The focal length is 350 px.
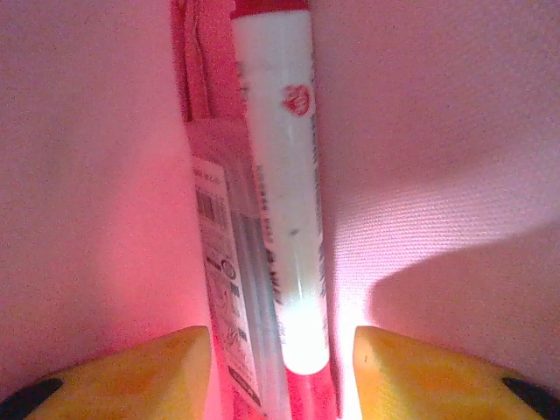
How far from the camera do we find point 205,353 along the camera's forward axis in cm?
8.7

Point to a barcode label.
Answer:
[219, 262]

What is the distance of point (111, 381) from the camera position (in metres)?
0.063

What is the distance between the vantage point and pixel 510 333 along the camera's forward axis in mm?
66

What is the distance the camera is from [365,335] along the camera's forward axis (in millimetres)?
84

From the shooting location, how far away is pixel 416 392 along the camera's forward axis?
2.37 inches

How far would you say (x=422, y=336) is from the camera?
80 mm

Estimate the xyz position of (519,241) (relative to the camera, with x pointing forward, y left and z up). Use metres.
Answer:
(0.060, -0.042, -0.005)

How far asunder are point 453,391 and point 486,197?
0.035 m

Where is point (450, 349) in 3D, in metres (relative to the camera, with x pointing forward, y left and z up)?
(0.076, -0.038, -0.030)

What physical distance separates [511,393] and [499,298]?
0.64 inches

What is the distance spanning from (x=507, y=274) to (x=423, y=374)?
0.025 metres

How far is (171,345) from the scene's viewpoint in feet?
0.257

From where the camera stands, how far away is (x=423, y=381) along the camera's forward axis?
6.3 cm

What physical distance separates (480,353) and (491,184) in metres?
0.036
